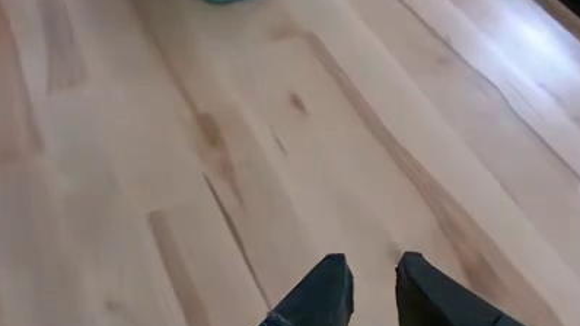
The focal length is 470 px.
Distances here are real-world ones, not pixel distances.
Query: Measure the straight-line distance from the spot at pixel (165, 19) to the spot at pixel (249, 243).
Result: A straight line from the spot at pixel (165, 19) to the spot at pixel (249, 243) would be 22.4 cm long.
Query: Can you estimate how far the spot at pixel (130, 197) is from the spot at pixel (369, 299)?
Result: distance from the spot at pixel (369, 299) to the spot at pixel (130, 197) is roughly 16.4 cm
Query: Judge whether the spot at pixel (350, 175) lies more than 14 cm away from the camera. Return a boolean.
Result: True
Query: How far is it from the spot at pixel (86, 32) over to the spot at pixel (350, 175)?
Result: As the crow flies, the spot at pixel (86, 32) to the spot at pixel (350, 175) is 24.9 cm.
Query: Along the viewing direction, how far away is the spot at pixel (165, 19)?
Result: The photo places the spot at pixel (165, 19) at a depth of 41.5 cm.
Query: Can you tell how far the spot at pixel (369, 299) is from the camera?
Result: The camera sees the spot at pixel (369, 299) at a depth of 26.7 cm.
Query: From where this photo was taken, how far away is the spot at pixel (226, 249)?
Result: The spot at pixel (226, 249) is at a depth of 28.9 cm.
